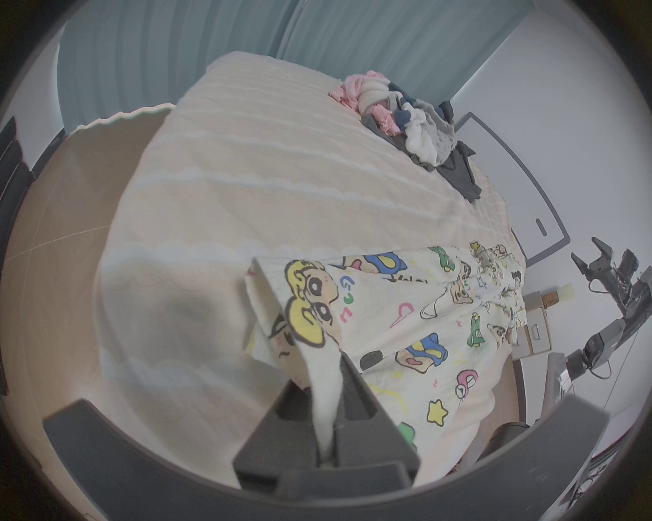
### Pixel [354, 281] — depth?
4.2 inches

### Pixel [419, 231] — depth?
9.0 inches

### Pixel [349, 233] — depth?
6.6 inches

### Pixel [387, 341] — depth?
4.2 inches

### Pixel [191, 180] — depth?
4.8 inches

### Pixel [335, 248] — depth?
5.9 inches

